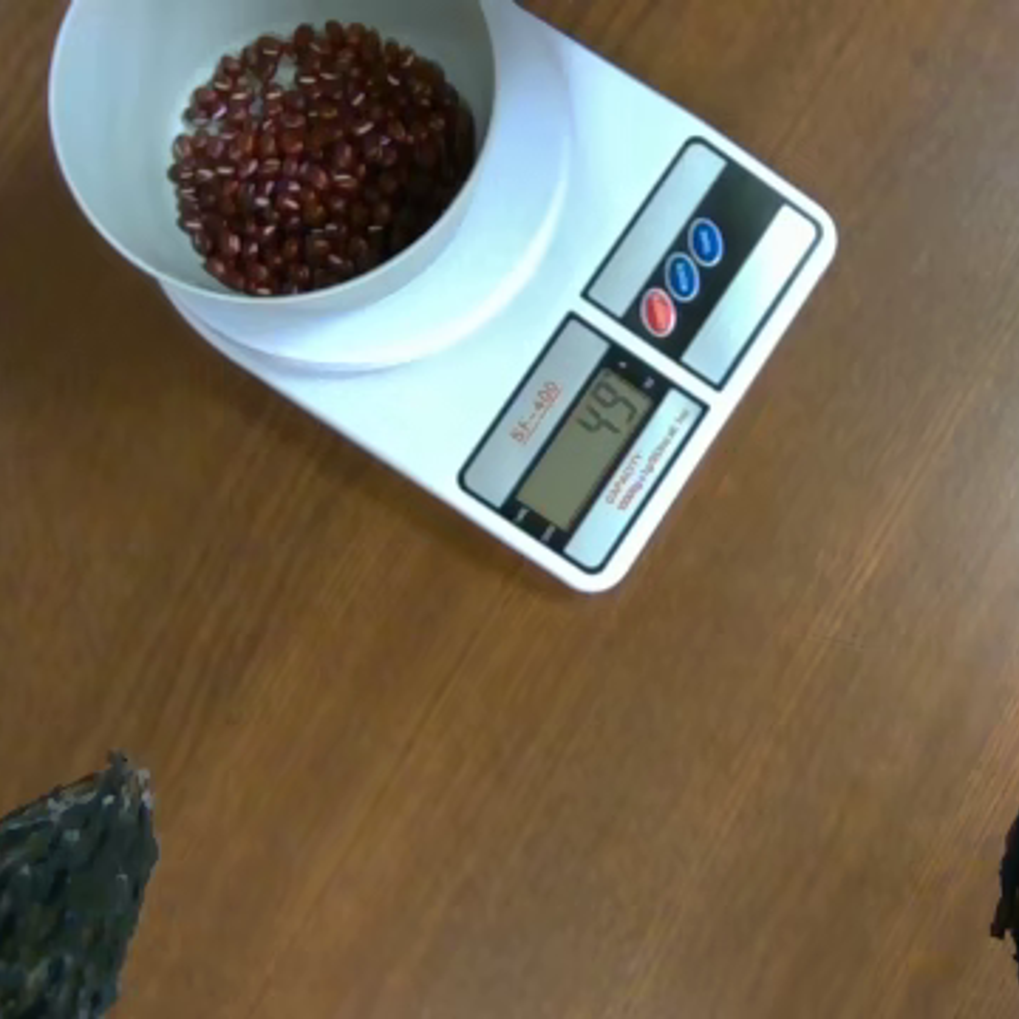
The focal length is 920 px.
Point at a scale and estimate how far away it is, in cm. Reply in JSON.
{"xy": [587, 324], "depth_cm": 30.1}
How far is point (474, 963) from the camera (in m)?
0.300
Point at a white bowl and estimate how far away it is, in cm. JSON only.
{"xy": [142, 46], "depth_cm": 26.2}
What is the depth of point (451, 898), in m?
0.302
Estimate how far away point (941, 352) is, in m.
0.322
